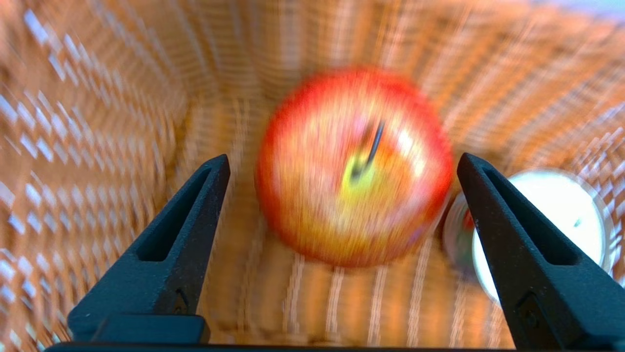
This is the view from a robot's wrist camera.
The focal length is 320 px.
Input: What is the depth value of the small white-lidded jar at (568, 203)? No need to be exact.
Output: Its depth is about 0.15m.
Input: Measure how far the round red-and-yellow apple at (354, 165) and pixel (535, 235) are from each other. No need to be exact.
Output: The distance is about 0.05m.
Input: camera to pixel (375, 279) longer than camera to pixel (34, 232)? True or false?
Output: True
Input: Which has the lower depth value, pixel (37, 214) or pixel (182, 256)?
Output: Pixel (182, 256) is closer.
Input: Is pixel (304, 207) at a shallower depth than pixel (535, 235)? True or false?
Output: False
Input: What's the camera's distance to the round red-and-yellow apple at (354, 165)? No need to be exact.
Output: Somewhere near 0.10m.
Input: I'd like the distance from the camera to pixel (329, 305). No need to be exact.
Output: 0.17m or so.
